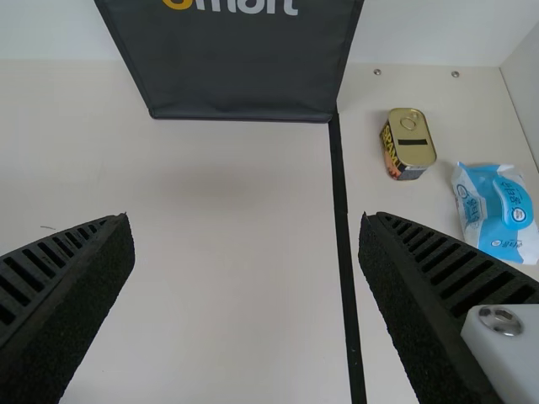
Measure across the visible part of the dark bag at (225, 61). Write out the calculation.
True size ~ 29.5 cm
Edge pixels: (125, 61), (345, 61)
Apparent size = 345 - 125 = 220 px
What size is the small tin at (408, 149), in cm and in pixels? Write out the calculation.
True size ~ 11.0 cm
Edge pixels: (401, 107), (414, 179)
Apparent size = sqrt((414 - 401)**2 + (179 - 107)**2) = 73 px
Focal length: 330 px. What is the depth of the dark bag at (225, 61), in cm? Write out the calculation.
Distance = focal length * true size / apparent size = 330 * 29.5 / 220 = 44.2 cm
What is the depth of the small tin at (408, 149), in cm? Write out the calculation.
Distance = focal length * true size / apparent size = 330 * 11.0 / 73 = 49.7 cm
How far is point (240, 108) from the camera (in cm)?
52.5
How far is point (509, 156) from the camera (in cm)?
52.0
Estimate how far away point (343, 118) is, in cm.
54.6
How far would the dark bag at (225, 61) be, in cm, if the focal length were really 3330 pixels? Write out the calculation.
Distance = focal length * true size / apparent size = 3330 * 29.5 / 220 = 446.5 cm
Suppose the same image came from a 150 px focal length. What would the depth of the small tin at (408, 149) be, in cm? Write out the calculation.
Distance = focal length * true size / apparent size = 150 * 11.0 / 73 = 22.6 cm
